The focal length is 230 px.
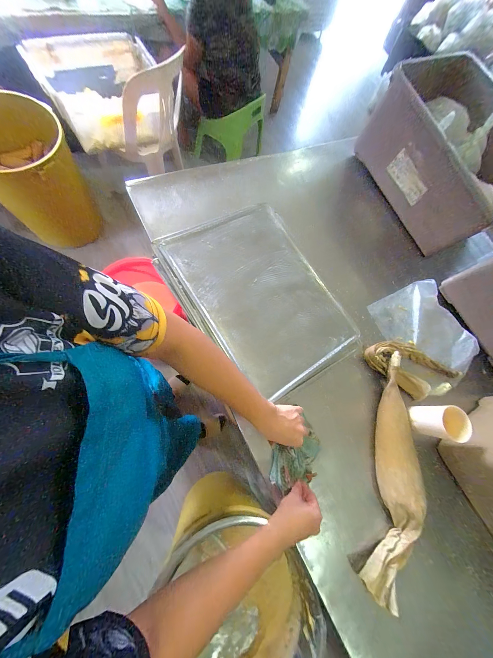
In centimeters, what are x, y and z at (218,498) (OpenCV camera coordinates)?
(-13.4, 80.5, 108.0)

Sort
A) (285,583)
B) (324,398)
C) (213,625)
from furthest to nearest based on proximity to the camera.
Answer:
(285,583) > (324,398) > (213,625)

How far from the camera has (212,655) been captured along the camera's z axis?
0.622 m

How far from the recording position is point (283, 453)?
0.499 metres

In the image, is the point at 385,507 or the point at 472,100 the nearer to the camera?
the point at 385,507

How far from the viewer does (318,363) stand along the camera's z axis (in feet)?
1.768

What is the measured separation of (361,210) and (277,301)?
0.590 meters

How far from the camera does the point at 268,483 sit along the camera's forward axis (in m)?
0.492

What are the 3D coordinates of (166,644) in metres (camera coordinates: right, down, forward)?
(-0.091, 0.355, 0.255)

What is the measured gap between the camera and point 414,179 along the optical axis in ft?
2.383

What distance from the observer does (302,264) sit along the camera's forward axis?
0.618m

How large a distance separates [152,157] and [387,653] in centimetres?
205.4

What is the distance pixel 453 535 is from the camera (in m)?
0.625

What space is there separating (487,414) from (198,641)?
0.859m

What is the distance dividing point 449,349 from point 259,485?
3.126 feet

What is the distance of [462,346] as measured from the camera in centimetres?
70.6

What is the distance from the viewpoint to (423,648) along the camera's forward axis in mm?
500

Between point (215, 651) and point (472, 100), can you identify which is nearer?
point (215, 651)

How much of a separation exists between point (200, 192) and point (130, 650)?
0.858 metres

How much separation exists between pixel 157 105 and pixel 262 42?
4.728 ft

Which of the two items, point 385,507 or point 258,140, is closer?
point 385,507

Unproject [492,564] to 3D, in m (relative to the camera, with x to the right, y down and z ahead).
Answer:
(0.638, 0.610, 0.587)

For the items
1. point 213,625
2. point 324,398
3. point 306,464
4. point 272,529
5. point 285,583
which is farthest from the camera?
point 285,583
